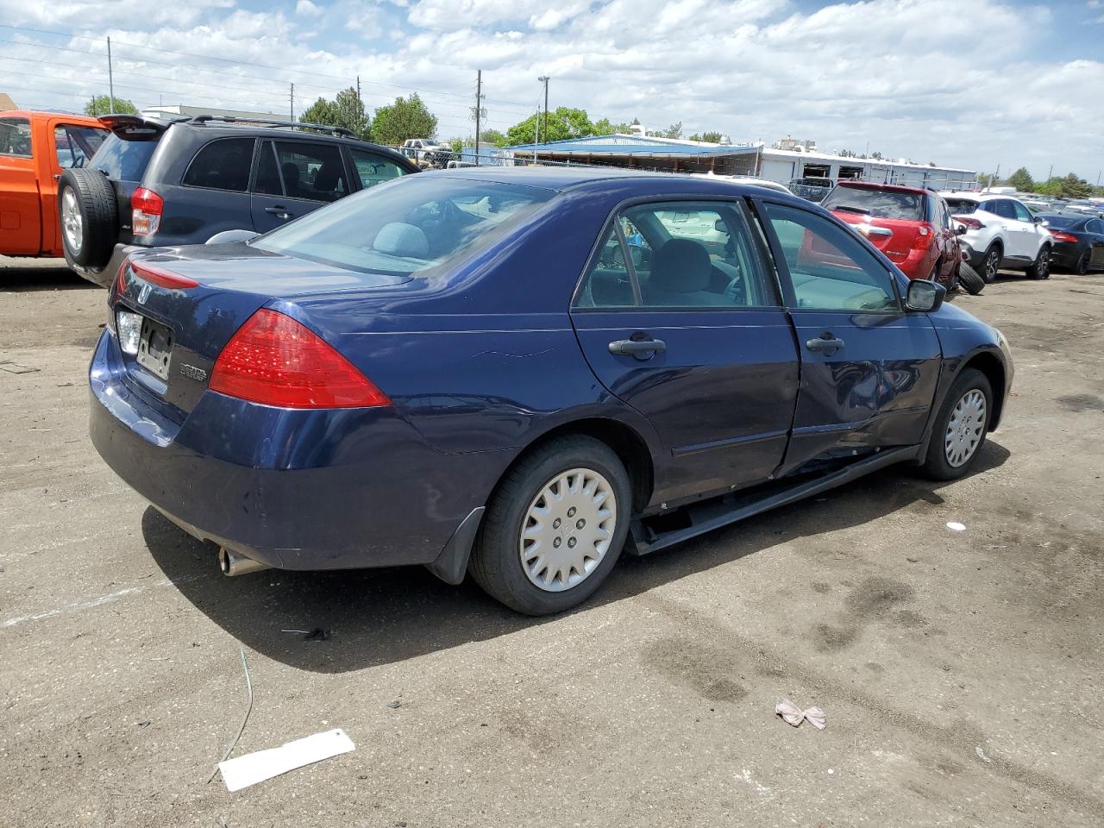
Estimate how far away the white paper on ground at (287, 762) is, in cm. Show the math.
Endpoints: (222, 778), (351, 740)
True size ≈ 38.4 cm
Size in the image = √((351 - 222)² + (778 - 740)²) = 134 px
Focal length ≈ 920 px
Depth = focal length × true size / size in the image = 920 × 38.4 / 134 = 263.6 cm
